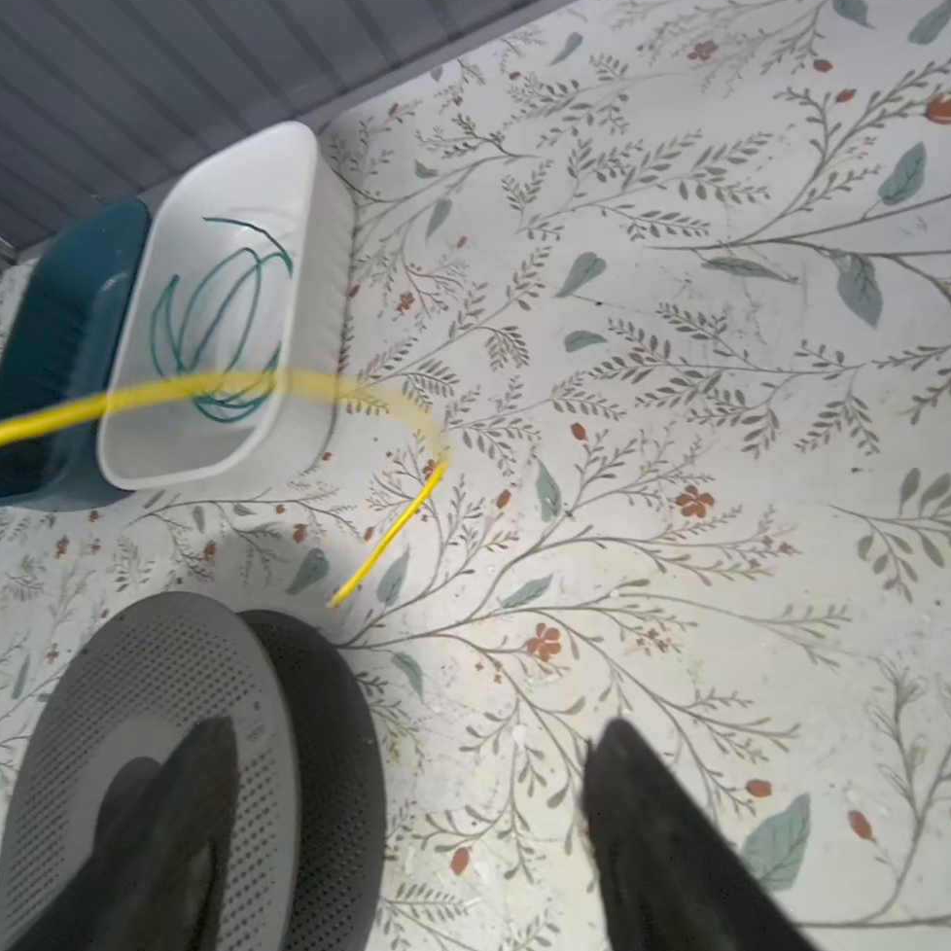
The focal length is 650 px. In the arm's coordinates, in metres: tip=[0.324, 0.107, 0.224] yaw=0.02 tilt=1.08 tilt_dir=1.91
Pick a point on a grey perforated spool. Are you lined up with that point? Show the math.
Grey perforated spool: at (172, 667)
Where the gripper would land, going straight down: (689, 773)
Error right in the picture ~ -0.224 m
Error up in the picture ~ 0.046 m
Picture right, in the arm's axes = (cos(yaw), sin(yaw)) = (cos(0.02), sin(0.02)) = (1.000, 0.020)
Picture up, in the arm's axes = (-sin(yaw), cos(yaw)) = (-0.020, 1.000)
Move = error right * picture right + error up * picture up = -0.224 * (1.000, 0.020) + 0.046 * (-0.020, 1.000) = (-0.225, 0.042) m
New position = tip + move = (0.324, 0.107) + (-0.225, 0.042) = (0.099, 0.149) m
Distance to move = sqrt((-0.225)**2 + 0.042**2) = 0.229 m
Lined up (within 0.02 m)? 0.229 >= 0.02, so no
